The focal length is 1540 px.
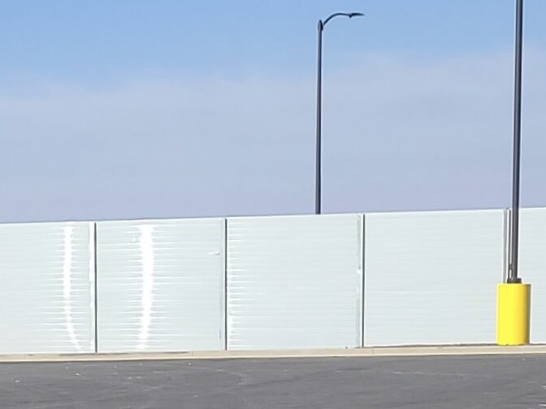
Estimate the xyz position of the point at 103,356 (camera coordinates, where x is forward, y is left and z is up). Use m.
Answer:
(29.11, 3.09, -2.80)

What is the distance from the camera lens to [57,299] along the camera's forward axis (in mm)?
39745

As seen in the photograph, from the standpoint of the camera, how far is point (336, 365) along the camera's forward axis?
2313cm

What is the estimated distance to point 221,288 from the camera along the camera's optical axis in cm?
3777

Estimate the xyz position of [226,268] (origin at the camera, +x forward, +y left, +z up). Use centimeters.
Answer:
(3766, 108, -154)

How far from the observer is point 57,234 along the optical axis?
3967 centimetres

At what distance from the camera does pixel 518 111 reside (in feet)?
85.2

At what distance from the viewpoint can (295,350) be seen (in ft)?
101

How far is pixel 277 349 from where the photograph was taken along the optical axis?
34.5 m

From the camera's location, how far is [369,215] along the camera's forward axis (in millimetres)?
35469

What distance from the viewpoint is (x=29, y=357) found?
30527mm
